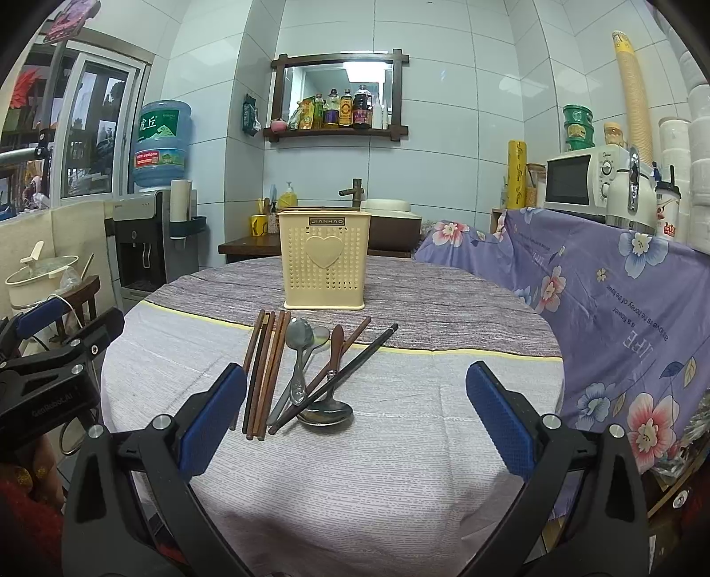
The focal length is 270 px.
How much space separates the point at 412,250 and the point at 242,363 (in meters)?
0.84

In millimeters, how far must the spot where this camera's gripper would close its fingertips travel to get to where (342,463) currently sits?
99

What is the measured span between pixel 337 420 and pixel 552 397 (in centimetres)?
23.0

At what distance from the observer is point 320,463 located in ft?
0.55

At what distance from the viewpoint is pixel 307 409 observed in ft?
0.68

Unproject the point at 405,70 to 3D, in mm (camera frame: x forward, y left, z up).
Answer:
(1154, -276, 1207)

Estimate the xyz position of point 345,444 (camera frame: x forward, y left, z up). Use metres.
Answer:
(0.187, 0.008, -0.122)

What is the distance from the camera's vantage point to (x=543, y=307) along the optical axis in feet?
2.35

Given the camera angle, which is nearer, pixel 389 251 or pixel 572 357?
pixel 572 357

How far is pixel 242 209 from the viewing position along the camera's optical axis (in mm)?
1239

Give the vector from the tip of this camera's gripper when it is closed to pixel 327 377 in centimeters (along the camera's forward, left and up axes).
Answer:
(13.4, 3.0, -5.5)

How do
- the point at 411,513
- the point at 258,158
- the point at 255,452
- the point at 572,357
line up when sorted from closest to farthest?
the point at 411,513
the point at 255,452
the point at 572,357
the point at 258,158

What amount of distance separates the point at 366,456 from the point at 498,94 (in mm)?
1763

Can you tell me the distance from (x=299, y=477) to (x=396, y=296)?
400 mm

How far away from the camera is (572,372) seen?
1.711 feet

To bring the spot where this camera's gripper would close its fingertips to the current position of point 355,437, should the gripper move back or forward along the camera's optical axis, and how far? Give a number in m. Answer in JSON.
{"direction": "forward", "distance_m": 0.064}

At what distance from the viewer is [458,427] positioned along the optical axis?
0.651 feet

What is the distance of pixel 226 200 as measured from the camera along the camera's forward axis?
108.4 cm

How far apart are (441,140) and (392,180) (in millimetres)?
360

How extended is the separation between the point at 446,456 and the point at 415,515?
5.6 cm

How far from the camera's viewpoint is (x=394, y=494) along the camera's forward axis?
140 millimetres

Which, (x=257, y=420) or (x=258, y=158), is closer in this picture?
(x=257, y=420)

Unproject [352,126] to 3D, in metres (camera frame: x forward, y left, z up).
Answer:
(1.211, 0.019, 0.806)

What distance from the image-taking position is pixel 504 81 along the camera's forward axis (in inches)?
42.95

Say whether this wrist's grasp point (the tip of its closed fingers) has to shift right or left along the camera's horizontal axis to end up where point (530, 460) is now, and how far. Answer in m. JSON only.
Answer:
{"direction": "right", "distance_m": 0.048}

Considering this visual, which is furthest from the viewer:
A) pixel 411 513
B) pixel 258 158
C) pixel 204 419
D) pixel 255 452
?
pixel 258 158
